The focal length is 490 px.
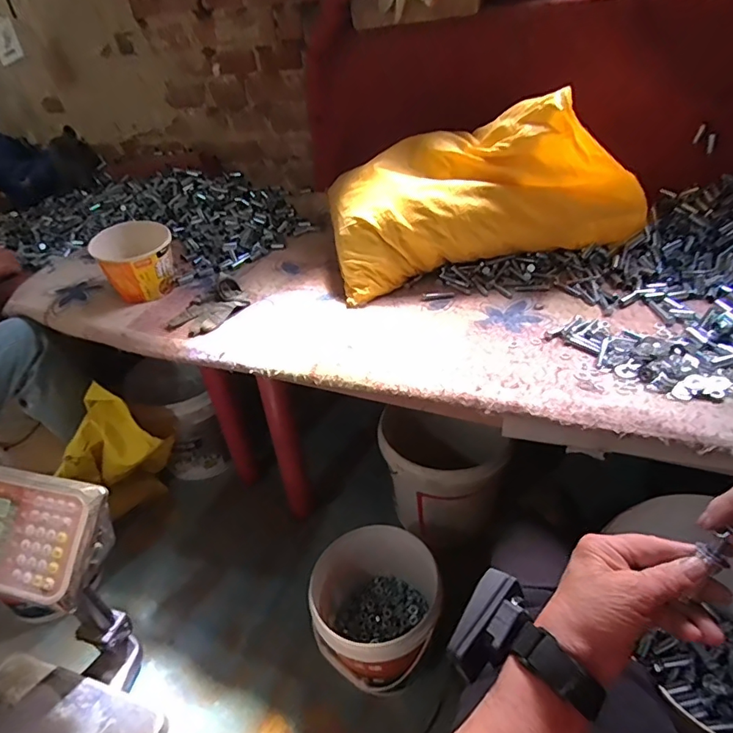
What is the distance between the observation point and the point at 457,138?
90.1 cm

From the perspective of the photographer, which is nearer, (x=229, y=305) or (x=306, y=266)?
(x=229, y=305)

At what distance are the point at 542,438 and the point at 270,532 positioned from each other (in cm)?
71.8

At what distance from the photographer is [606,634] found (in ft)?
0.993

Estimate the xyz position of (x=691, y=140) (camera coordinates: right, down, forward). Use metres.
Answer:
(0.593, -0.412, 0.886)

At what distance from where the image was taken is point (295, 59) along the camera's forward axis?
108.9 cm

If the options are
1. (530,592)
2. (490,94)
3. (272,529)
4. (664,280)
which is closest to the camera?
(530,592)

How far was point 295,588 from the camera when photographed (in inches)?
39.87

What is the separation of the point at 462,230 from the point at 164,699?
96.7 cm

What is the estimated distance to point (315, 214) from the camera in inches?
48.18

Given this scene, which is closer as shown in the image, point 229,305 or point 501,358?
point 501,358

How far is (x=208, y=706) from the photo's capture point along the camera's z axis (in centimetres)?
83.0

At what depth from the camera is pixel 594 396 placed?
615 mm

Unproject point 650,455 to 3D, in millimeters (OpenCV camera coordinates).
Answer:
(337, 106, 576)

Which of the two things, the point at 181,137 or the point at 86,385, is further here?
the point at 181,137

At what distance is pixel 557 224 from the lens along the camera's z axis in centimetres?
87.7

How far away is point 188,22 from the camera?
44.58 inches

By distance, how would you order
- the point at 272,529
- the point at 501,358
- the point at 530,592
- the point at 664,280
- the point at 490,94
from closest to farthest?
1. the point at 530,592
2. the point at 501,358
3. the point at 664,280
4. the point at 490,94
5. the point at 272,529

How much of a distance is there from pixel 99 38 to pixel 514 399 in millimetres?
1380

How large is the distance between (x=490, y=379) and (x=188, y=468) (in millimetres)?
891

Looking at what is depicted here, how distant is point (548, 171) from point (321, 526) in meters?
0.856

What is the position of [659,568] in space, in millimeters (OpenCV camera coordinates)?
(195, 135, 323)

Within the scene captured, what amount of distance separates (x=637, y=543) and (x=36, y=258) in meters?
1.355
